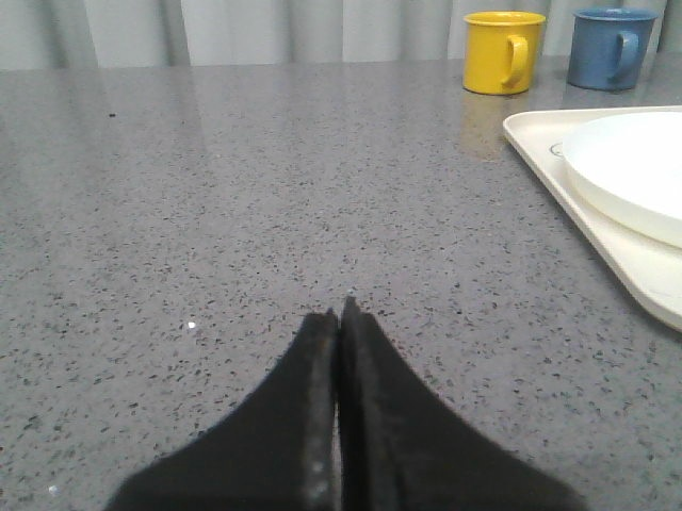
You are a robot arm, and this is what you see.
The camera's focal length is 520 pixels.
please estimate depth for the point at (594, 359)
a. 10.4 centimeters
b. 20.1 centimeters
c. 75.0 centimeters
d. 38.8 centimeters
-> b
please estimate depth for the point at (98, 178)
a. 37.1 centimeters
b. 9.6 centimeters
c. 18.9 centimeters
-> a
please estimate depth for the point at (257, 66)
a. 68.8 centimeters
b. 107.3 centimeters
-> a
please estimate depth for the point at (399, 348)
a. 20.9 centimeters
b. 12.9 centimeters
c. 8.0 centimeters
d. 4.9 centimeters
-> a
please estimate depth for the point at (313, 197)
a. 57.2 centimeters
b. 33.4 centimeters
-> b
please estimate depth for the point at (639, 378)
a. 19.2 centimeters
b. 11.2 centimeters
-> a
